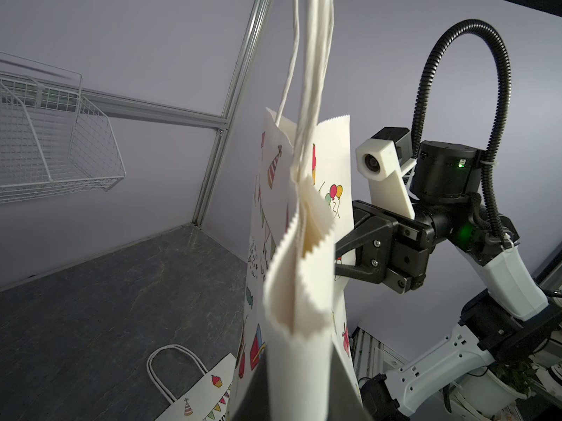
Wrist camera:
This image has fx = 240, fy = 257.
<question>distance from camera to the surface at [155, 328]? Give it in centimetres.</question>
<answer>55.3cm, roughly.</answer>
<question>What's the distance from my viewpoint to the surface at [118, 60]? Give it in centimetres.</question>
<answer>The camera is 50.1cm from the surface at [118, 60].</answer>
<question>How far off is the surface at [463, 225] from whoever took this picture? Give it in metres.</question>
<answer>0.259m, roughly.</answer>
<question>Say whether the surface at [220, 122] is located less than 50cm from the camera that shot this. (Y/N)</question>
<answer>N</answer>
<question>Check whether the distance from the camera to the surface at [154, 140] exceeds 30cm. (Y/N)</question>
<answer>Y</answer>
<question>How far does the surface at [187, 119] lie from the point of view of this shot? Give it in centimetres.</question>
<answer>69.9cm or so.</answer>
